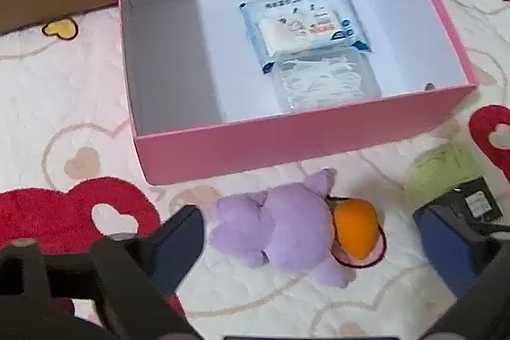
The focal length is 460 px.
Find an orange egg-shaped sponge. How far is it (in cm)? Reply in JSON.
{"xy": [356, 219], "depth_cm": 37.2}
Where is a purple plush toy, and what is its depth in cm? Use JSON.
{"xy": [285, 225], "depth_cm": 35.2}
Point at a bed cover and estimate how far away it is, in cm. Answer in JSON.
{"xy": [21, 112], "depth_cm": 36.6}
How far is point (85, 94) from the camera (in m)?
0.392
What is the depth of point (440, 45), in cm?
41.4
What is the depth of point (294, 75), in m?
0.424
